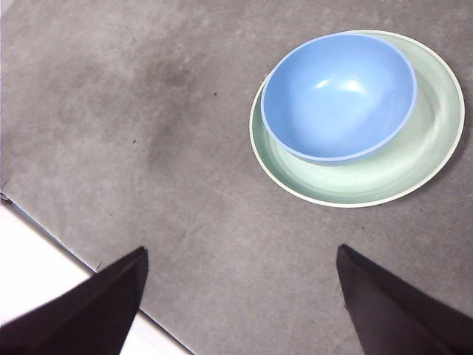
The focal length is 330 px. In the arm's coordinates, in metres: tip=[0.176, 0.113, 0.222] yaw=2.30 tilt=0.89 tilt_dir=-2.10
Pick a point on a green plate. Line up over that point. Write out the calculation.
Green plate: pixel (414, 169)
Going straight down, the gripper lands at: (322, 309)
Gap right in the picture ≈ 0.095 m
Gap up in the picture ≈ 0.116 m
Picture right, in the arm's axes = (cos(yaw), sin(yaw)) = (cos(2.30), sin(2.30)) = (-0.666, 0.746)
Picture up, in the arm's axes = (-sin(yaw), cos(yaw)) = (-0.746, -0.666)
Move = gap right × picture right + gap up × picture up = 0.095 × (-0.666, 0.746) + 0.116 × (-0.746, -0.666) = (-0.150, -0.006) m
Goal = tip + move = (0.176, 0.113) + (-0.150, -0.006) = (0.026, 0.107) m
Distance to move = √((-0.150)² + (-0.006)²) = 0.150 m
Lined up before moving (within 0.02 m)? 0.150 ≥ 0.02, so no
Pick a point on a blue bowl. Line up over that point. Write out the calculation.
Blue bowl: pixel (338, 95)
Going straight down, the gripper lands at: (322, 309)
Gap right in the picture ≈ 0.040 m
Gap up in the picture ≈ 0.218 m
Picture right, in the arm's axes = (cos(yaw), sin(yaw)) = (cos(2.30), sin(2.30)) = (-0.666, 0.746)
Picture up, in the arm's axes = (-sin(yaw), cos(yaw)) = (-0.746, -0.666)
Move = gap right × picture right + gap up × picture up = 0.040 × (-0.666, 0.746) + 0.218 × (-0.746, -0.666) = (-0.189, -0.115) m
Goal = tip + move = (0.176, 0.113) + (-0.189, -0.115) = (-0.013, -0.002) m
Distance to move = √((-0.189)² + (-0.115)²) = 0.221 m
Lined up before moving (within 0.02 m)? 0.221 ≥ 0.02, so no
